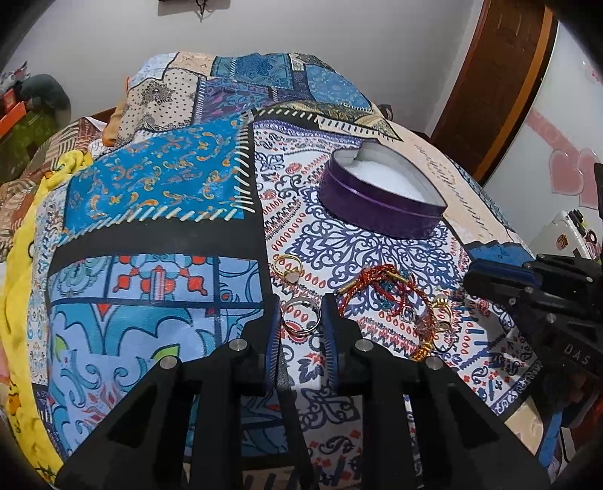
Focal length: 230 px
Input: At what distance from the camera does the spot at (243, 239) appear? Tell me briefly.
Output: About 5.7 inches.
Input: is the spot at (298, 323) nearer to camera compared to the spot at (388, 107)
Output: Yes
Input: Compute the depth of the spot at (456, 144) in camera coordinates. Tell me briefly.
Output: Roughly 60.8 inches from the viewpoint.
Input: Estimate how far from the lens the spot at (143, 147) is. Tell me briefly.
Output: It's about 7.5 inches away.
Input: Who's farther from the camera here, the spot at (196, 58) or the spot at (448, 202)? Tell me briefly.
Output: The spot at (196, 58) is more distant.
Input: Measure the straight-line distance from the spot at (388, 107) to the spot at (456, 144). Tell me briefly.
Output: About 28.3 inches, straight-line.
Input: Report the point-to-point distance between the spot at (298, 323) and the spot at (243, 239). Tell me briefly.
Output: About 2.5 inches, straight-line.
